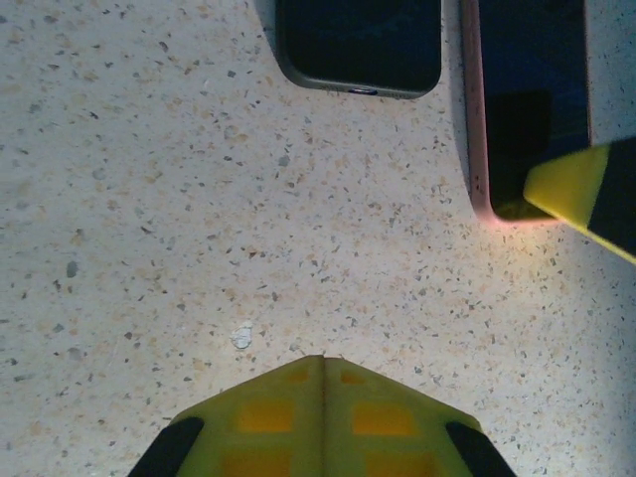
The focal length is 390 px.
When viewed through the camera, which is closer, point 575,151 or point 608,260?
point 575,151

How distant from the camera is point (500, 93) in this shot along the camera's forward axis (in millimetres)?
184

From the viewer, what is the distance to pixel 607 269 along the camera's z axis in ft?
0.722

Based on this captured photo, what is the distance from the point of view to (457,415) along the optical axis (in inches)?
2.57

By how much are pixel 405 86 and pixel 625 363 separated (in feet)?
0.675

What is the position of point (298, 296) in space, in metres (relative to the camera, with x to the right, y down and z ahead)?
(-0.008, 0.024, 0.157)

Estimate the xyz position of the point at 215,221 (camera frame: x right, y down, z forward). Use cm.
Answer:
(-3.9, -0.6, 14.7)

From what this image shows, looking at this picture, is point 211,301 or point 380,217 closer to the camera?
point 211,301

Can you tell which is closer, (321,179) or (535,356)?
(321,179)

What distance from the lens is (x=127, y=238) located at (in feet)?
0.447

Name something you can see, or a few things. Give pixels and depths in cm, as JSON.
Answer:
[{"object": "dark slab", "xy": [358, 45], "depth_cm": 15.9}]

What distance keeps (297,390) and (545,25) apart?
0.219 m

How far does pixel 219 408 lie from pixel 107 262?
0.294ft

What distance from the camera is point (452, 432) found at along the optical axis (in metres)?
0.060

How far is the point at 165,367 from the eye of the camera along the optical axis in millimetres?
139

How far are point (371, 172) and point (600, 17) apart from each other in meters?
0.182

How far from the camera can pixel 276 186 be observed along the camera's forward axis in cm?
15.5

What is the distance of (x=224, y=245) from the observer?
14.8 centimetres
